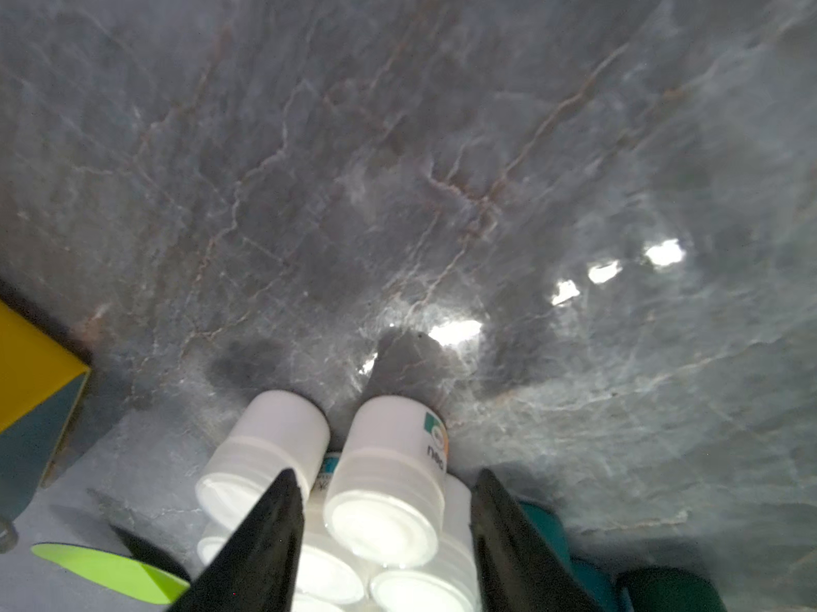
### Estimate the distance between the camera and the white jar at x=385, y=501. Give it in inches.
3.6

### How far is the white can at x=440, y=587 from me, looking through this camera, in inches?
4.0

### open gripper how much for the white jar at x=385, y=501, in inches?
1.2

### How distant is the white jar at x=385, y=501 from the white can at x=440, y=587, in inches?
1.4

